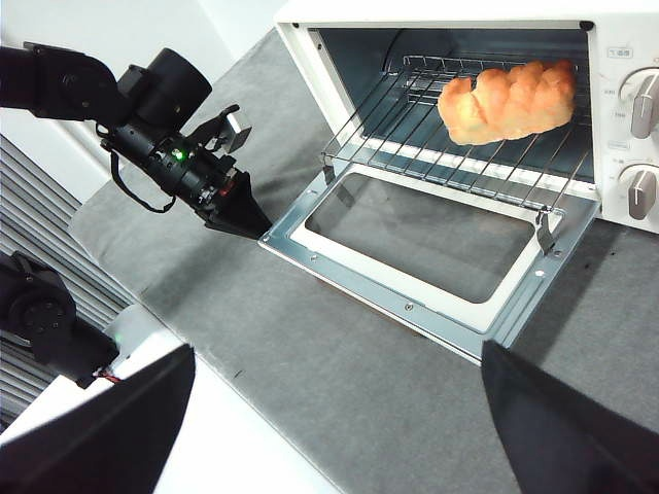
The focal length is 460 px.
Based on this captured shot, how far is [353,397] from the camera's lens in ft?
1.31

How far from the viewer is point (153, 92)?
443mm

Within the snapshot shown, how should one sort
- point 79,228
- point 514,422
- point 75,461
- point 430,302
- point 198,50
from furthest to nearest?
point 198,50, point 79,228, point 430,302, point 514,422, point 75,461

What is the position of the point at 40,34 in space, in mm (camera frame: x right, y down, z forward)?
(-811, -577, 1266)

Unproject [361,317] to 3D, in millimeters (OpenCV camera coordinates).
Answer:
(23, 69, 446)

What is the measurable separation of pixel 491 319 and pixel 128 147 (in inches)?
14.48

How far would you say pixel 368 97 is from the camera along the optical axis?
1.728 feet

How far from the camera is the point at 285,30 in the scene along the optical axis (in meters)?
0.45

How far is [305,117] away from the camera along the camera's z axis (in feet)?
2.32

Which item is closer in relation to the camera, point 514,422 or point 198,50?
point 514,422

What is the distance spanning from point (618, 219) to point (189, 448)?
16.62 inches

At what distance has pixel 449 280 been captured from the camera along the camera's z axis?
432mm

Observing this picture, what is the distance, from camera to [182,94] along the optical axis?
45.2cm

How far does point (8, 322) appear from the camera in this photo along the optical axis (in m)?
0.45

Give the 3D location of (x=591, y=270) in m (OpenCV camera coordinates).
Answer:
(0.207, 0.020, 0.382)

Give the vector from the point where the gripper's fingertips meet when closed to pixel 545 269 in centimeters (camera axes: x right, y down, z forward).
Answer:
(15.7, -1.2, 23.2)

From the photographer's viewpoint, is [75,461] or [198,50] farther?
[198,50]

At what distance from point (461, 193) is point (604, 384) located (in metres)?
0.21

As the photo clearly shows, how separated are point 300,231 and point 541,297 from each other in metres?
0.25

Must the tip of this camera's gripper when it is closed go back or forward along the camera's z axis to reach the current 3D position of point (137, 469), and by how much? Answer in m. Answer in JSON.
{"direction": "back", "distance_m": 0.029}

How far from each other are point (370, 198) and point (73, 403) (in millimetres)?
413

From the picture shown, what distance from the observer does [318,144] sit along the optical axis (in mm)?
651

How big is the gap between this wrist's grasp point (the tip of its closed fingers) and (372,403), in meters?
0.29

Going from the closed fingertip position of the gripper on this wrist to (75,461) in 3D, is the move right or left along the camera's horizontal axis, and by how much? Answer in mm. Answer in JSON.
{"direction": "left", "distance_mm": 43}

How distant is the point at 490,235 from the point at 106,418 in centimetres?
40.7

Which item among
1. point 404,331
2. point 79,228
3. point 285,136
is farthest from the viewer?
point 79,228

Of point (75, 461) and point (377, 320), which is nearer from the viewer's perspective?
point (75, 461)
